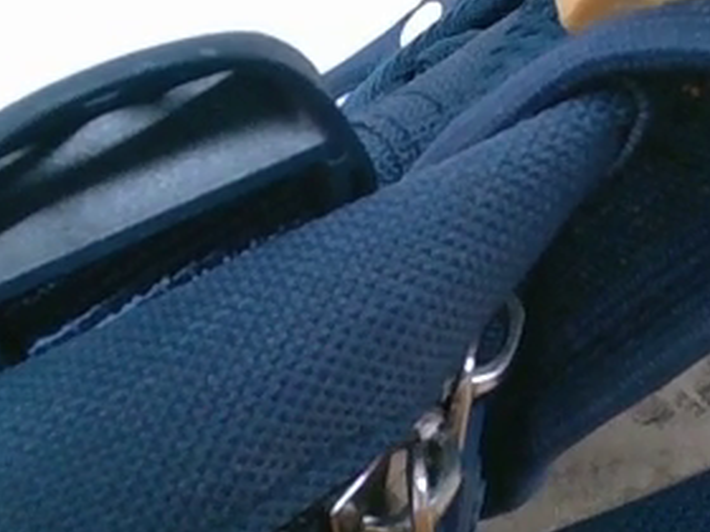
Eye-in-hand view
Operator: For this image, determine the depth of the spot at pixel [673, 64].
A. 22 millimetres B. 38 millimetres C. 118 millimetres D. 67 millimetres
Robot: D
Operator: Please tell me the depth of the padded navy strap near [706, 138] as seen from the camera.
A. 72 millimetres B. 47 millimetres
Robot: A
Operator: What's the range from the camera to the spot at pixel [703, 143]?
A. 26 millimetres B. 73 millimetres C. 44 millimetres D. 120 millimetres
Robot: B
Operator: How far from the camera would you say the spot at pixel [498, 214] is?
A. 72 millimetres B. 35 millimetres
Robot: A
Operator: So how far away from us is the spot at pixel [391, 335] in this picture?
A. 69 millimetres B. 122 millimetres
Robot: A
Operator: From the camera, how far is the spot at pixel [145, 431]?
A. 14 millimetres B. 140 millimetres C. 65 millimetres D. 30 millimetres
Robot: C
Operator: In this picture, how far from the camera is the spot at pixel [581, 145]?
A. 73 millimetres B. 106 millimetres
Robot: A
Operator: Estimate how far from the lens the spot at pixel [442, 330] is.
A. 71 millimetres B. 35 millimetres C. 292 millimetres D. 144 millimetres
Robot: A
